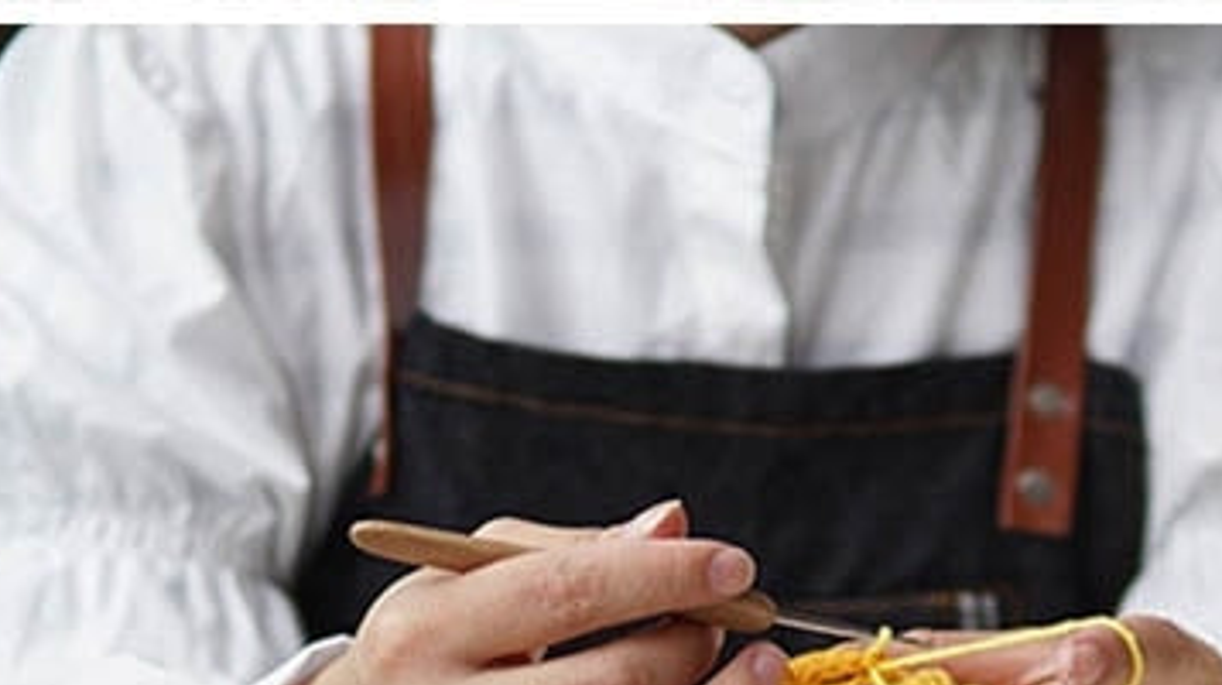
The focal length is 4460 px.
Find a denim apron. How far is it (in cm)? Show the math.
Location: (812, 529)
Opposite edges: (313, 631), (1134, 385)
Size in the image = sqrt((1134 - 313)^2 + (631 - 385)^2) = 857 px
Real size ≈ 29.6 cm
Distance from the camera = focal length * real size / size in the image = 4460 * 29.6 / 857 = 154.0 cm
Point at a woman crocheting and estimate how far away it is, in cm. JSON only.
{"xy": [771, 436], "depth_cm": 152.2}
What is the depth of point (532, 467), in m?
1.512
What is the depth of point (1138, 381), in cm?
155.1
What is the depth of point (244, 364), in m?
1.451
